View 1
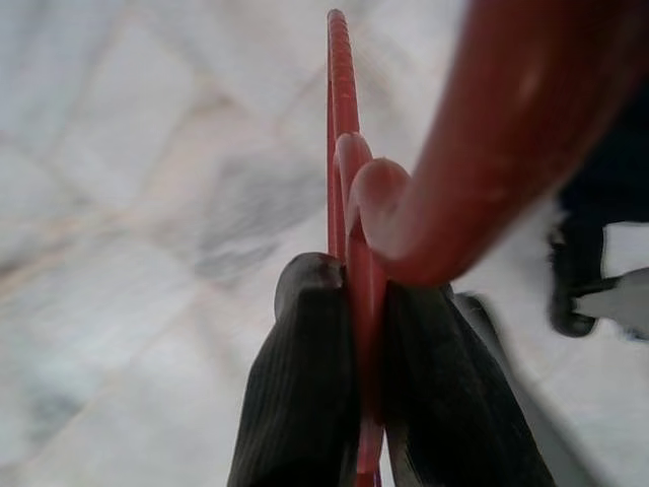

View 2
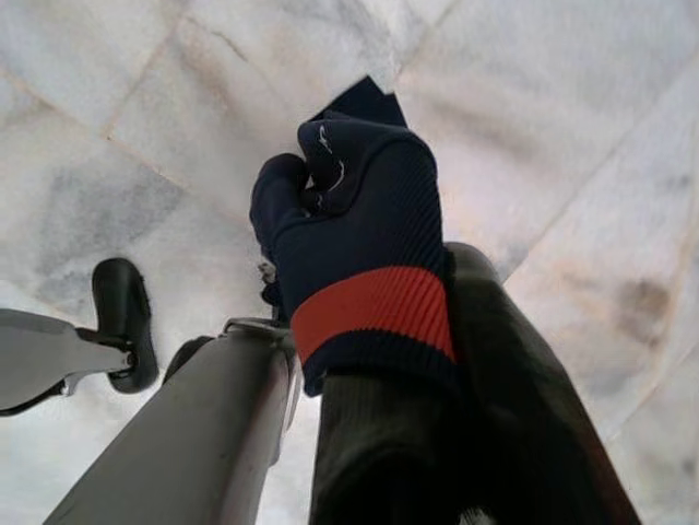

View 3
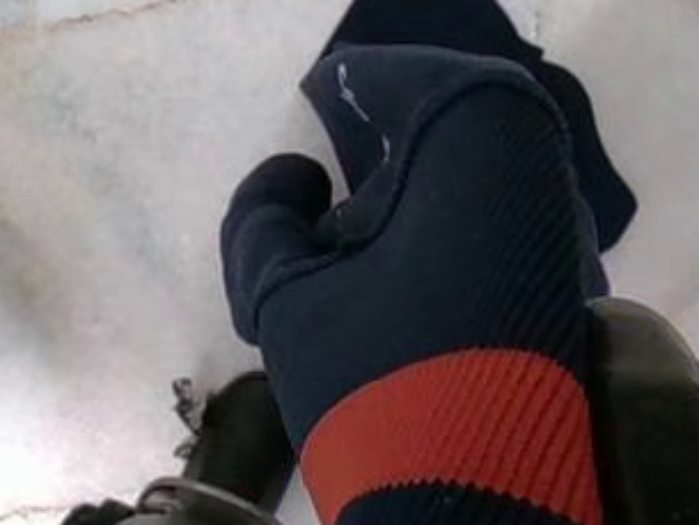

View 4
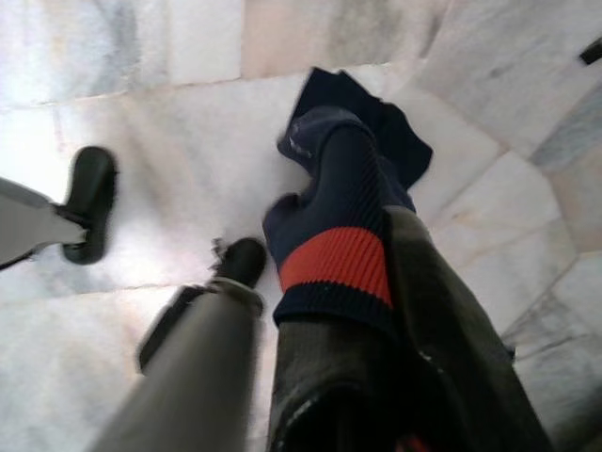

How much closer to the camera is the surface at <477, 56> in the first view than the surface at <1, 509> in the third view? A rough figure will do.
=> 58 cm
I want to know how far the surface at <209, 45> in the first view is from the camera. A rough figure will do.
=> roughly 61 cm
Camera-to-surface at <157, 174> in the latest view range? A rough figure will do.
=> roughly 62 cm
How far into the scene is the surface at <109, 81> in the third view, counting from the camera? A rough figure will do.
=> roughly 63 cm
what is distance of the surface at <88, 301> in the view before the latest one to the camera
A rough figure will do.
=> roughly 64 cm
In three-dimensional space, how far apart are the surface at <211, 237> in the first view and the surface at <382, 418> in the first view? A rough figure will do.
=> roughly 61 cm
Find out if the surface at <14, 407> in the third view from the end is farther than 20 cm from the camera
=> yes
